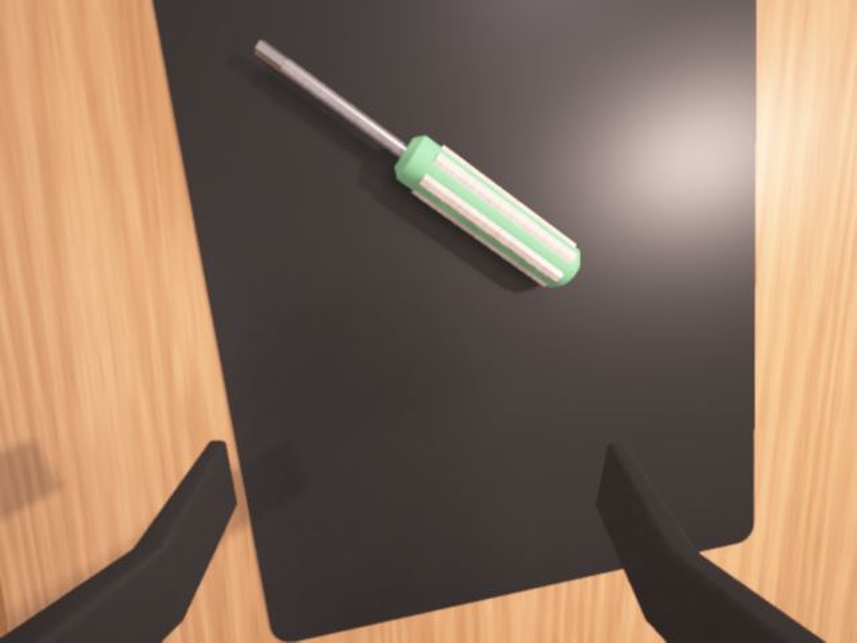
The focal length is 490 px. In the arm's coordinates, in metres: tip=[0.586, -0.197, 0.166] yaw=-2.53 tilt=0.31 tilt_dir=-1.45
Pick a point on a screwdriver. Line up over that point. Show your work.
Screwdriver: at (454, 189)
Spot straight below the gripper: (389, 385)
Offset right in the picture ≈ 0.020 m
Offset up in the picture ≈ 0.074 m
Picture right, in the arm's axes = (cos(yaw), sin(yaw)) = (cos(-2.53), sin(-2.53)) = (-0.819, -0.574)
Picture up, in the arm's axes = (-sin(yaw), cos(yaw)) = (0.574, -0.819)
Move = offset right × picture right + offset up × picture up = 0.020 × (-0.819, -0.574) + 0.074 × (0.574, -0.819) = (0.026, -0.072) m
Target = tip + move = (0.586, -0.197) + (0.026, -0.072) = (0.612, -0.269) m
Distance to move = √(0.026² + (-0.072)²) = 0.077 m
Lined up before the move (within 0.02 m)? 0.077 ≥ 0.02, so no
